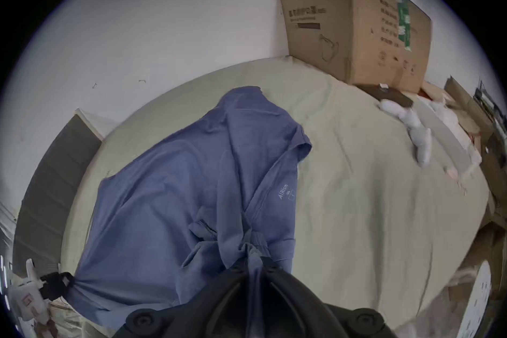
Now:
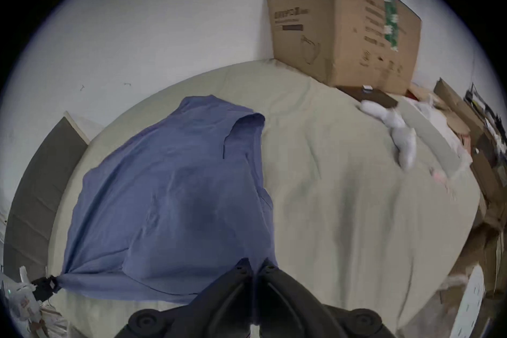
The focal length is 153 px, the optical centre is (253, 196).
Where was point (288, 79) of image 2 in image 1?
[309, 77]
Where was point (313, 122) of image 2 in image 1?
[339, 120]
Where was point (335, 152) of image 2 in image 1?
[362, 149]
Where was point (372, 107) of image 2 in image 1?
[391, 106]
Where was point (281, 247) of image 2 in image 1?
[323, 236]
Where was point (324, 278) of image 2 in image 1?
[360, 264]
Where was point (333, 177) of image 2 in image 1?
[363, 173]
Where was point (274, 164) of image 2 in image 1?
[309, 159]
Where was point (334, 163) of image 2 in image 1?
[362, 160]
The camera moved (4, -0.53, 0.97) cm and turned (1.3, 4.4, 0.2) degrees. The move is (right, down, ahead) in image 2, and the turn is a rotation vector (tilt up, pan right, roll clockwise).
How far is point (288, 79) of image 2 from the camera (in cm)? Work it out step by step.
Match in image 1: (309, 77)
Lens distortion: too large to triangulate
Estimated depth ≈ 42.0 cm
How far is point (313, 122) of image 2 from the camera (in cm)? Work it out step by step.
Match in image 1: (339, 120)
Lens distortion: too large to triangulate
Estimated depth ≈ 27.3 cm
